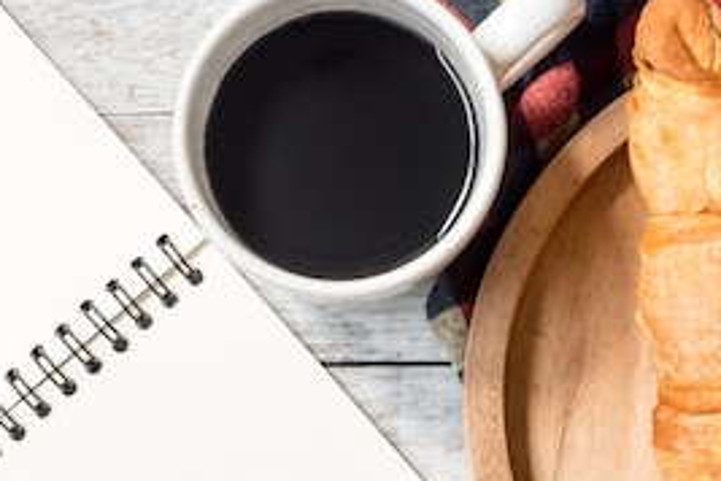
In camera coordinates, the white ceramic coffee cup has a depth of 560 millimetres.
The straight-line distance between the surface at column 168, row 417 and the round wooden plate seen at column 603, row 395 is 114 millimetres.
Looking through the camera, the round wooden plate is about 595 millimetres away.
